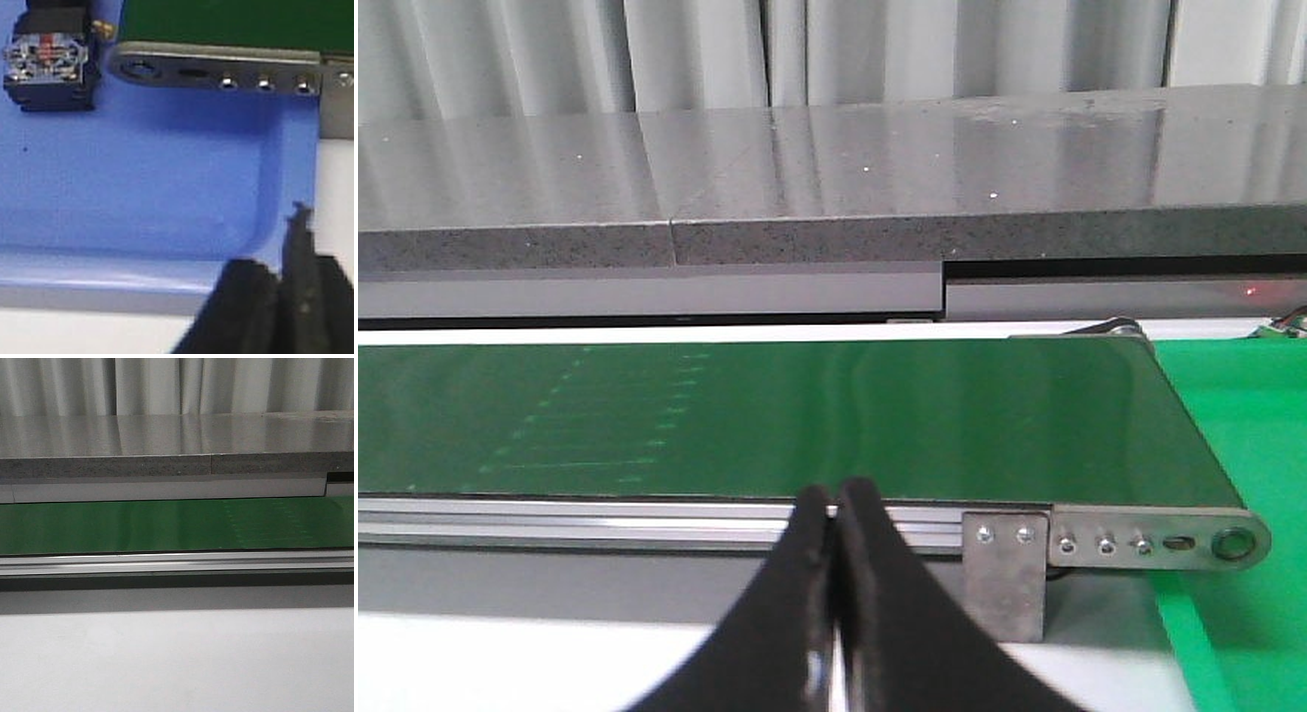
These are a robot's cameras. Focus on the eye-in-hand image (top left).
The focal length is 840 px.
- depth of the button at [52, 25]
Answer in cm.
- 36.6 cm
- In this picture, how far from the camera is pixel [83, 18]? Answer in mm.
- 365 mm
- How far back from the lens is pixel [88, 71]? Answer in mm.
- 364 mm
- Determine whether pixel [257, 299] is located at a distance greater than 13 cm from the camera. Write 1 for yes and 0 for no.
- 0
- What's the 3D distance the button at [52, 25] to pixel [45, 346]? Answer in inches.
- 5.2 in
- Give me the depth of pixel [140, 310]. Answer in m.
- 0.343 m
